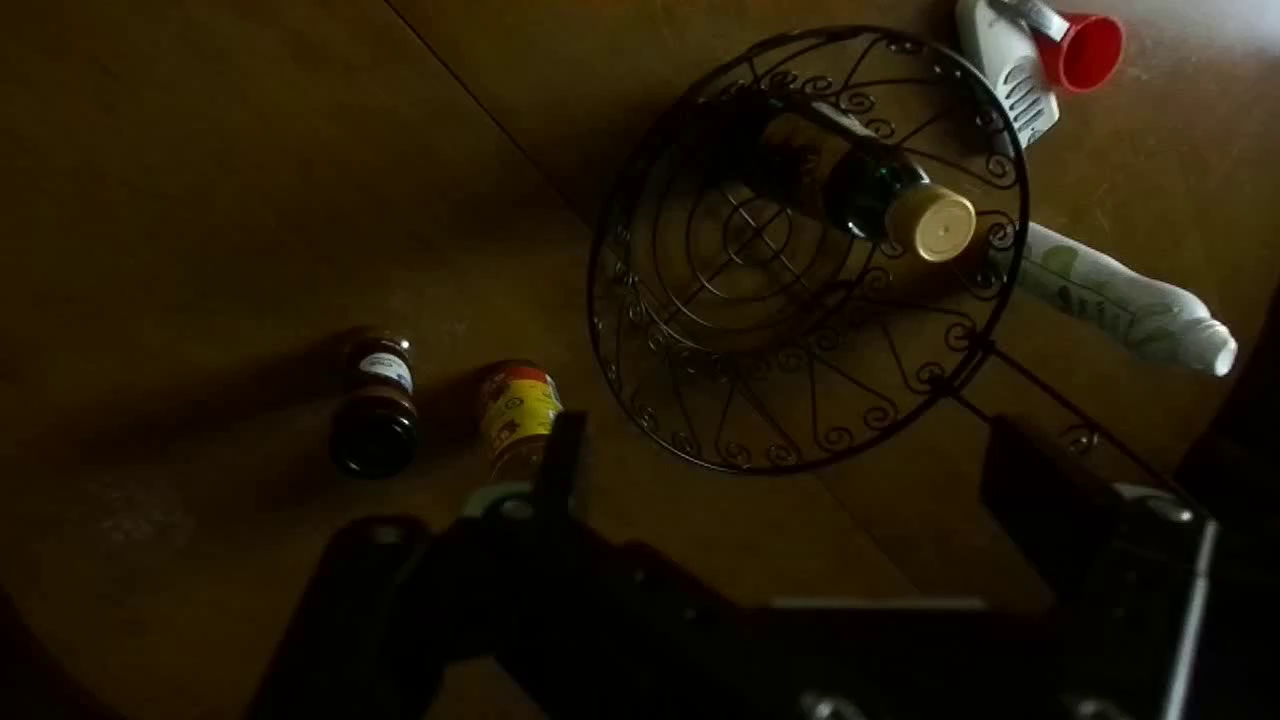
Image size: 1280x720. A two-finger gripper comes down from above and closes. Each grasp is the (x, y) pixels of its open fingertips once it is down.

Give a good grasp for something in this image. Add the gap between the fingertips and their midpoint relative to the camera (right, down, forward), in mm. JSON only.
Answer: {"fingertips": [[312, 419], [434, 423]], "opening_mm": 70, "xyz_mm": [-166, 36, 453]}

